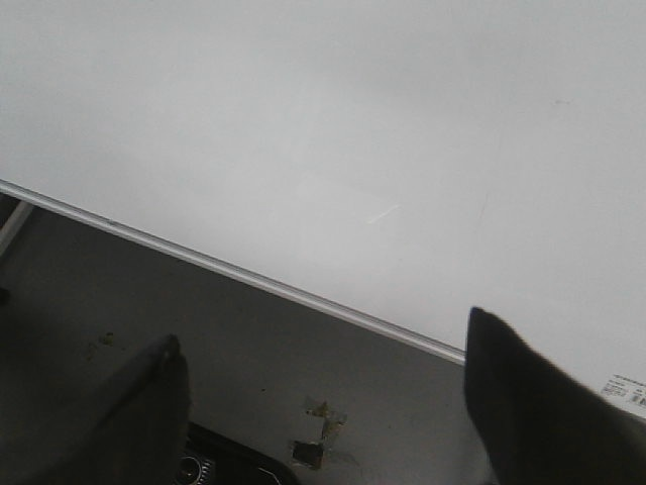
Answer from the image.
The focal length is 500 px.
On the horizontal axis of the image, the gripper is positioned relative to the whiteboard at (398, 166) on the left.
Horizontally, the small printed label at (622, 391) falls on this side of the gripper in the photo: right
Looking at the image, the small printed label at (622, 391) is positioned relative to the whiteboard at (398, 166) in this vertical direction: down.
